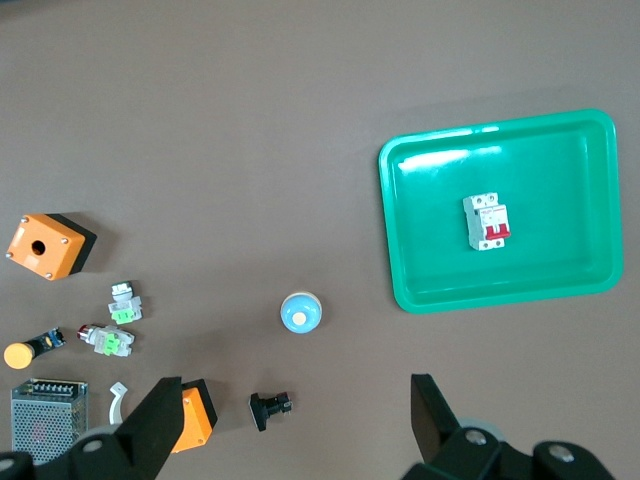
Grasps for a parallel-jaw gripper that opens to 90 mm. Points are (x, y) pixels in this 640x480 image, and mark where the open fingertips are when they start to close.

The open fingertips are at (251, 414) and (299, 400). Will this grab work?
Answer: Yes

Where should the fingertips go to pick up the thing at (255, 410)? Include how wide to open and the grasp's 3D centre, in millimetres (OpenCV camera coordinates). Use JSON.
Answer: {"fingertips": [[245, 395], [297, 411]], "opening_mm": 87, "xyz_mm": [-82, 262, 625]}

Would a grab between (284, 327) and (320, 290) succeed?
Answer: Yes

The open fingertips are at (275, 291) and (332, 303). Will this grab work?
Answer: No

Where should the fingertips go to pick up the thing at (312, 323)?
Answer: [[276, 302], [326, 318]]

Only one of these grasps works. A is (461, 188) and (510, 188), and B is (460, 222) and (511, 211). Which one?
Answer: B

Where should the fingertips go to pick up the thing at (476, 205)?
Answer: [[458, 231], [515, 212]]

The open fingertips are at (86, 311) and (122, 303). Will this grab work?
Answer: No

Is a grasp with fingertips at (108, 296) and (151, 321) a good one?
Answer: Yes

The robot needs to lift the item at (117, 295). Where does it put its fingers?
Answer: [[106, 300], [153, 304]]

